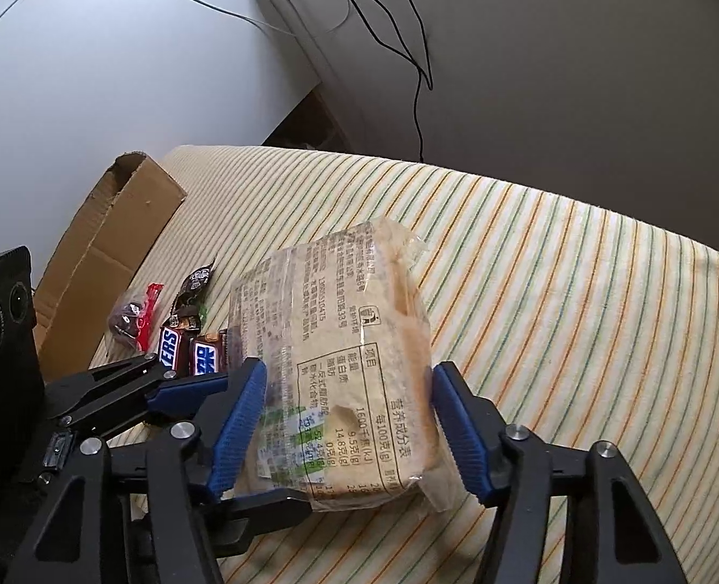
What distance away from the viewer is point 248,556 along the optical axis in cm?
11.4

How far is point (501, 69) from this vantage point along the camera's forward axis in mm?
341

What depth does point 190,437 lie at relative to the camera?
0.063 metres

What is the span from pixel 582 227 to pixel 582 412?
82mm

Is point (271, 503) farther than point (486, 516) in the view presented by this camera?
No

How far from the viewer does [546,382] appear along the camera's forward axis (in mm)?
107

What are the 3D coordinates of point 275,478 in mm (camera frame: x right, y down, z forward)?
(-27, 62, 95)

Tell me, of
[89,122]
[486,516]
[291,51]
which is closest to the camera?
[486,516]

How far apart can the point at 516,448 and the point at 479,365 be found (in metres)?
0.058

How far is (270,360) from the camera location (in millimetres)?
111

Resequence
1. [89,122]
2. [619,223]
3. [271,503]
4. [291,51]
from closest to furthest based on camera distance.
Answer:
[271,503], [619,223], [89,122], [291,51]

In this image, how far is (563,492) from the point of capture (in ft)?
0.193

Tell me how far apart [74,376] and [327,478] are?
0.140 m

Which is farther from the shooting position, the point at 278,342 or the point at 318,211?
the point at 318,211

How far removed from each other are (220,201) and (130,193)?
8.9 centimetres

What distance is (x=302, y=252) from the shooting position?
0.414ft

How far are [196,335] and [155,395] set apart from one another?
5.8cm

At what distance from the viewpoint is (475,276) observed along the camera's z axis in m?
0.138

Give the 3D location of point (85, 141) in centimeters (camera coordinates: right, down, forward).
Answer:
(-36.3, -19.9, 29.1)

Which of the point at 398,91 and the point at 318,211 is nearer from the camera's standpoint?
the point at 318,211

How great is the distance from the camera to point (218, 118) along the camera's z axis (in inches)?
17.49

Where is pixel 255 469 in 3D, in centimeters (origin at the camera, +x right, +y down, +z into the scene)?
(-3.6, 6.3, 10.1)
